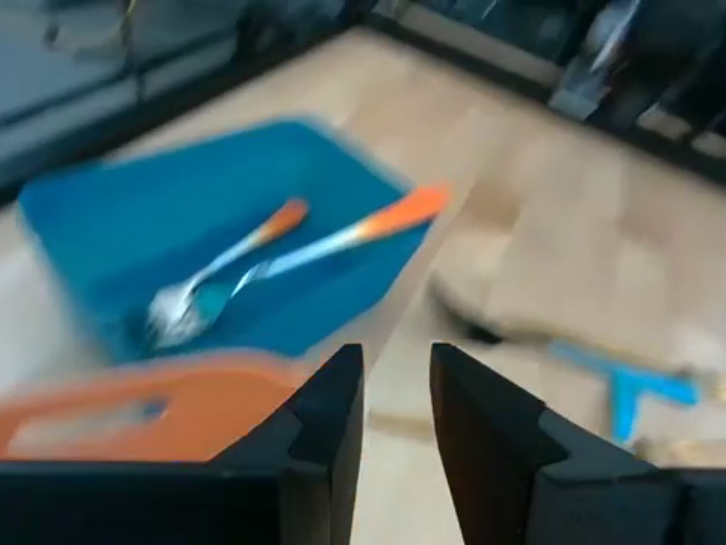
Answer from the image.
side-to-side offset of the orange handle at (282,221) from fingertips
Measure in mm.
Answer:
58 mm to the left
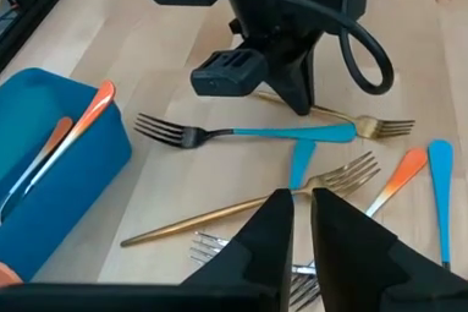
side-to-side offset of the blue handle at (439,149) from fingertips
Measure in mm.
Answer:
140 mm to the right
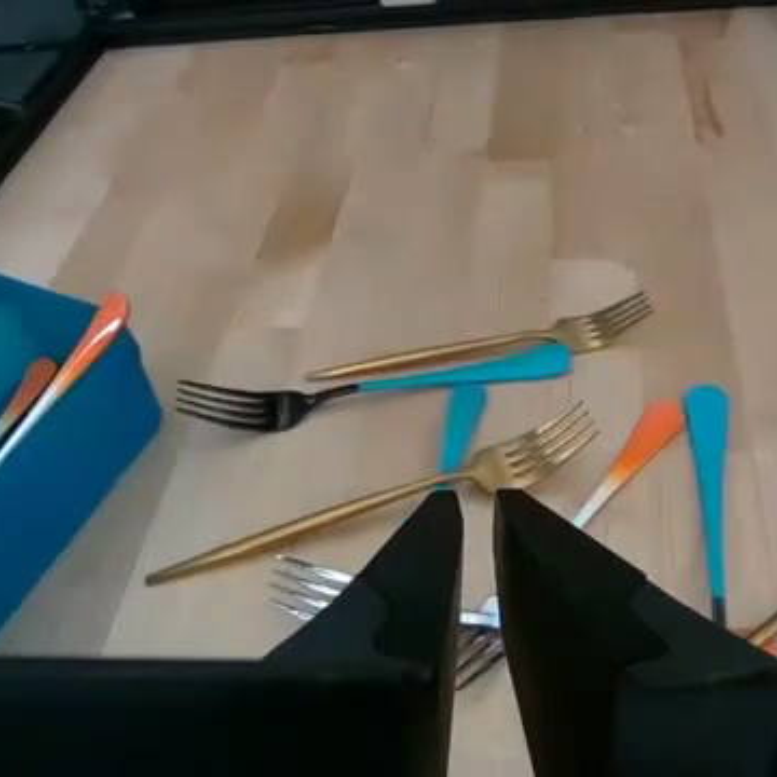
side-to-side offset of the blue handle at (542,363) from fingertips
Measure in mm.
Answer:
59 mm to the right
